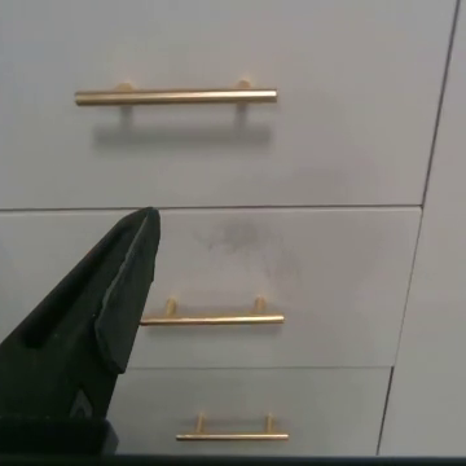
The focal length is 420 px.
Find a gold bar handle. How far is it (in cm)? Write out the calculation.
Pixel: (124, 96)
Endpoints: (75, 94), (276, 92)
Size in pixels = √((276 - 75)² + (94 - 92)²) = 201 px
True size ≈ 14.2 cm
Depth = focal length · true size / size in pixels = 420 · 14.2 / 201 = 29.7 cm
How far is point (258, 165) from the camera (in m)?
0.366
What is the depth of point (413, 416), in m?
0.629
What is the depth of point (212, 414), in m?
0.609
